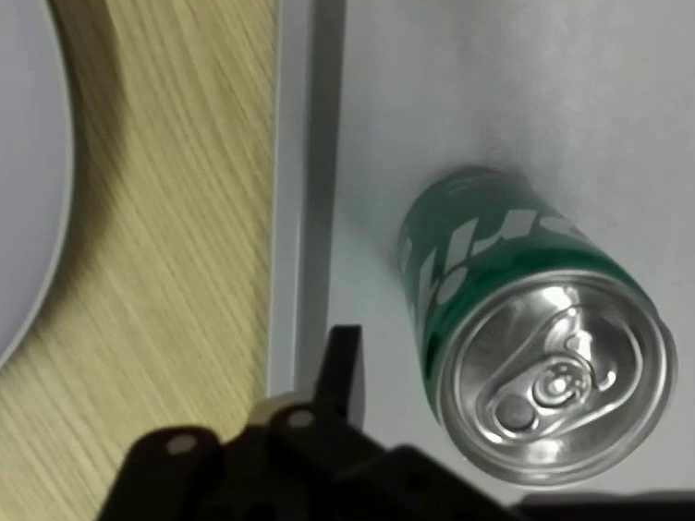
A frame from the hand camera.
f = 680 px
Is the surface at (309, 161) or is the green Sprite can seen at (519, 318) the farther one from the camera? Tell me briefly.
That would be the surface at (309, 161).
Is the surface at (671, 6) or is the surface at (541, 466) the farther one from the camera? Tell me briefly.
That would be the surface at (671, 6).
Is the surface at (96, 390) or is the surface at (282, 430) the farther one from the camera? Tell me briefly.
That would be the surface at (96, 390).
